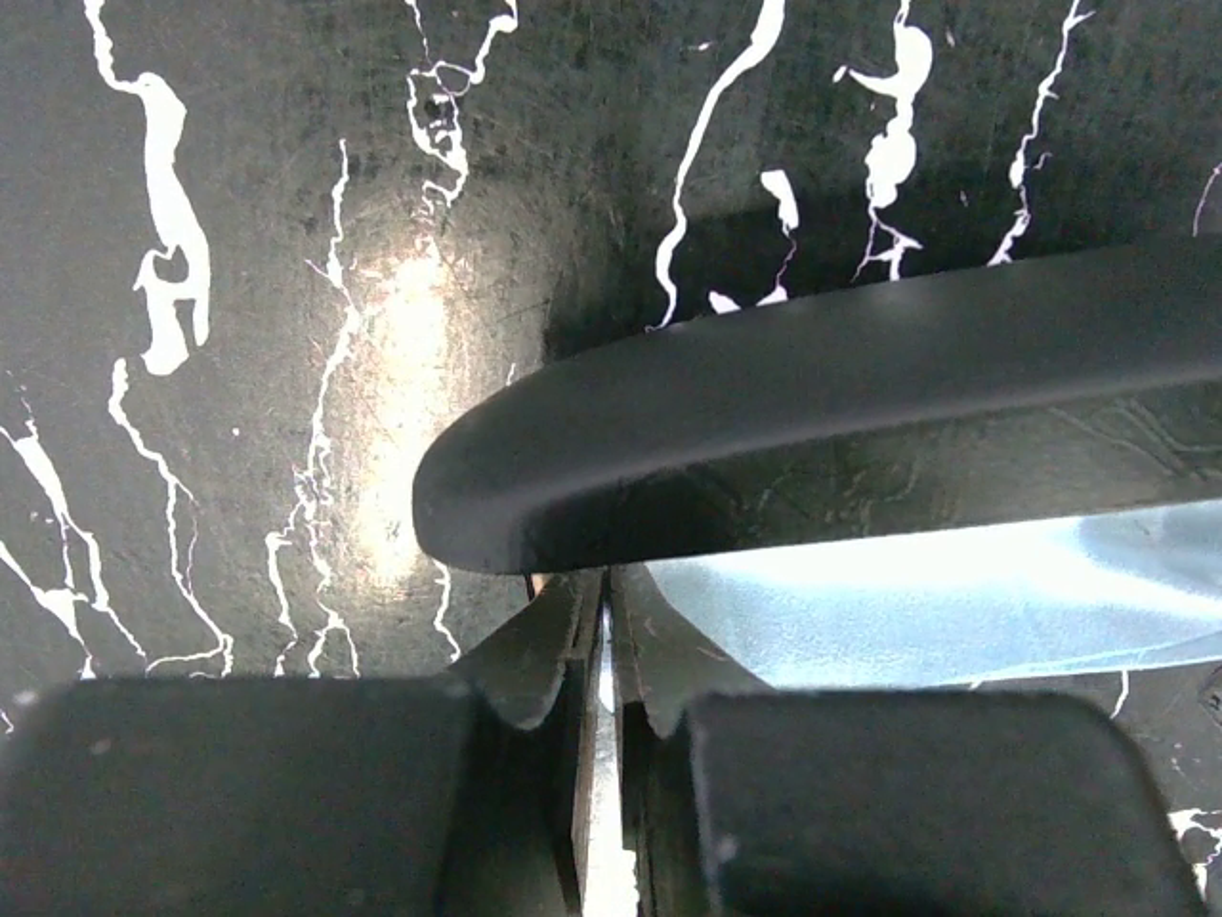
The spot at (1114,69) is 0.0 centimeters above the table.
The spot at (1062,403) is 6.1 centimeters above the table.
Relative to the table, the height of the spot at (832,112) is 0.0 centimeters.
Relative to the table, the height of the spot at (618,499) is 5.4 centimeters.
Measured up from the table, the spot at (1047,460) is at 6.2 centimeters.
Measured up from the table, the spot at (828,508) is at 5.9 centimeters.
